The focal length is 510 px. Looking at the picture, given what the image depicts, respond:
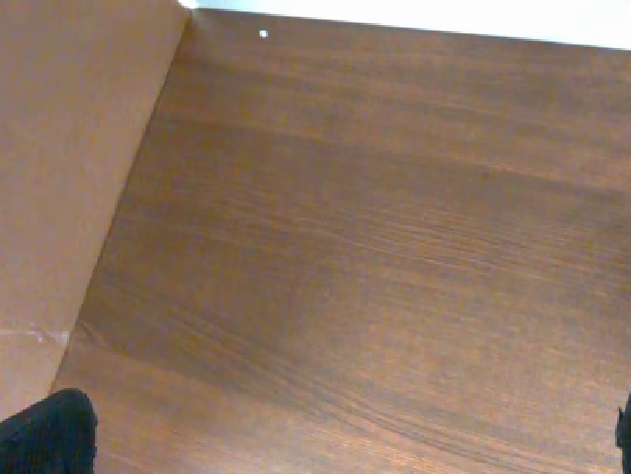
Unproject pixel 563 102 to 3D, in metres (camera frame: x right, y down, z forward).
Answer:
(0.250, -0.136, 0.483)

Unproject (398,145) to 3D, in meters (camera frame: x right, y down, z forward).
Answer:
(0.088, -0.096, 0.529)

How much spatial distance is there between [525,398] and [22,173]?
50.7cm

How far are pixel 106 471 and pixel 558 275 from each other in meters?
0.442

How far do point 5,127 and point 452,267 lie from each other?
16.76 inches

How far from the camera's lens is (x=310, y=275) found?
0.523 m

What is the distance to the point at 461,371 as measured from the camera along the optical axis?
452 millimetres

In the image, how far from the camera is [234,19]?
641 mm

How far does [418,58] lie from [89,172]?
0.378 metres

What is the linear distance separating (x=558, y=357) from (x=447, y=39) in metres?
0.351

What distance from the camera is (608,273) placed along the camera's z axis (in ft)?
1.414

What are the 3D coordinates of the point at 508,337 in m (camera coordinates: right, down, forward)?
(0.178, 0.092, 0.446)

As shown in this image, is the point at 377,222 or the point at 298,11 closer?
the point at 377,222

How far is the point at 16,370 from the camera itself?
1.796 feet

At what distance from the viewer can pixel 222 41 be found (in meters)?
0.638

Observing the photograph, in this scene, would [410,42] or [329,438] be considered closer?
[329,438]

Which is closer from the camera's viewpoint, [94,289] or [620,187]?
[620,187]

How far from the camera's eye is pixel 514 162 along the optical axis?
1.588ft

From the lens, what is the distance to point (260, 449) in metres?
0.494

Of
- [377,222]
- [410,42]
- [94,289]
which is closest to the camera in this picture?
[377,222]

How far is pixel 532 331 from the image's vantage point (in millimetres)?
441

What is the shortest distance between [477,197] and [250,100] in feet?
0.943

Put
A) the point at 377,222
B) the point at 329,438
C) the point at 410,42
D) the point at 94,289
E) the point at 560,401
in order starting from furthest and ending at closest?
the point at 94,289
the point at 410,42
the point at 377,222
the point at 329,438
the point at 560,401
